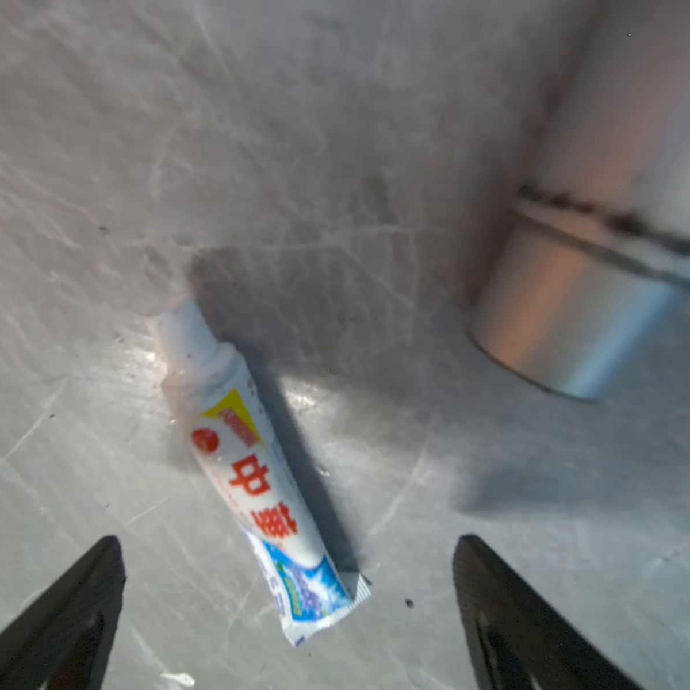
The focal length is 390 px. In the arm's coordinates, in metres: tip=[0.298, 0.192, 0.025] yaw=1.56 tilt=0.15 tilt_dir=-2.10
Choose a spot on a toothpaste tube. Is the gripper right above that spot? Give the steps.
Toothpaste tube: at (256, 472)
Going straight down, the gripper lands at: (291, 550)
Offset right in the picture ≈ -0.007 m
Offset up in the picture ≈ 0.023 m
Picture right, in the arm's axes = (cos(yaw), sin(yaw)) = (cos(1.56), sin(1.56)) = (0.011, 1.000)
Picture up, in the arm's axes = (-sin(yaw), cos(yaw)) = (-1.000, 0.011)
Move = offset right × picture right + offset up × picture up = -0.007 × (0.011, 1.000) + 0.023 × (-1.000, 0.011) = (-0.023, -0.007) m
New position = tip + move = (0.298, 0.192) + (-0.023, -0.007) = (0.275, 0.185) m
Distance to move = √((-0.023)² + (-0.007)²) = 0.024 m
Lined up (within 0.02 m)? 0.024 ≥ 0.02, so no
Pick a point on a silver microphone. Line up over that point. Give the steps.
Silver microphone: at (614, 239)
Going straight down, the gripper lands at: (291, 550)
Offset right in the picture ≈ 0.046 m
Offset up in the picture ≈ 0.075 m
Picture right, in the arm's axes = (cos(yaw), sin(yaw)) = (cos(1.56), sin(1.56)) = (0.011, 1.000)
Picture up, in the arm's axes = (-sin(yaw), cos(yaw)) = (-1.000, 0.011)
Move = offset right × picture right + offset up × picture up = 0.046 × (0.011, 1.000) + 0.075 × (-1.000, 0.011) = (-0.074, 0.047) m
New position = tip + move = (0.298, 0.192) + (-0.074, 0.047) = (0.224, 0.239) m
Distance to move = √((-0.074)² + 0.047²) = 0.088 m
Already lined up (within 0.02 m)? 0.088 ≥ 0.02, so no
